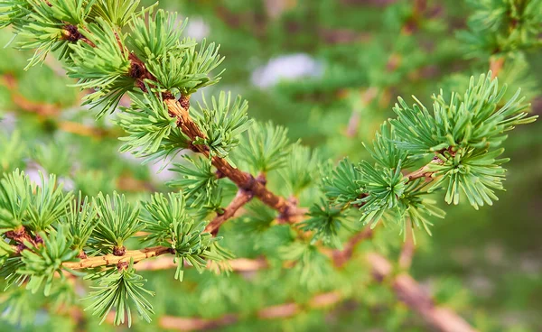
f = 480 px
Euclidean the brown woody branch seen at 196,133–the larch branch seen at 117,259:
2.9 inches
